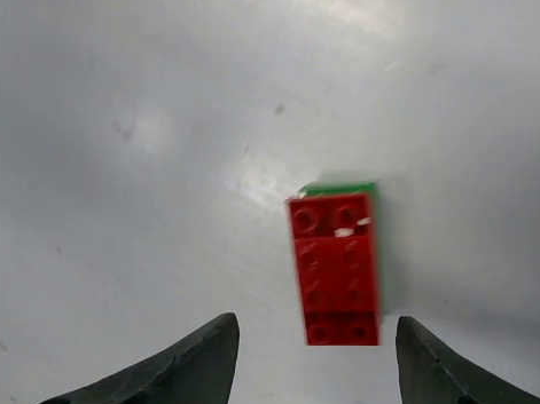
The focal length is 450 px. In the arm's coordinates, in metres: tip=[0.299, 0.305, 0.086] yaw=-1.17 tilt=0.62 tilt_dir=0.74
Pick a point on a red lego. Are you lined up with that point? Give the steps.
Red lego: pixel (334, 235)
Spot straight below the gripper: (342, 286)
Error right in the image ≈ -0.003 m
Error up in the image ≈ 0.022 m
Image right, in the arm's axes = (cos(yaw), sin(yaw)) = (cos(-1.17), sin(-1.17)) = (0.390, -0.921)
Image up, in the arm's axes = (-sin(yaw), cos(yaw)) = (0.921, 0.390)
Move = error right · image right + error up · image up = -0.003 · (0.390, -0.921) + 0.022 · (0.921, 0.390) = (0.019, 0.011) m
New position = tip + move = (0.299, 0.305) + (0.019, 0.011) = (0.318, 0.316) m
Length of the move = √(0.019² + 0.011²) = 0.022 m
Lined up (within 0.02 m)? 0.022 ≥ 0.02, so no
